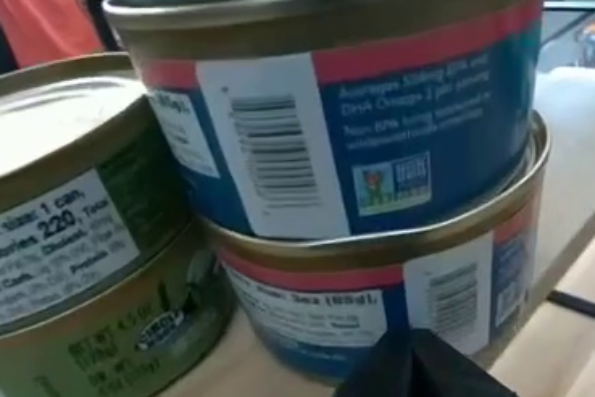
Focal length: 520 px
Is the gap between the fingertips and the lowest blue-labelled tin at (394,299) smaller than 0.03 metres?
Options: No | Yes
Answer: Yes
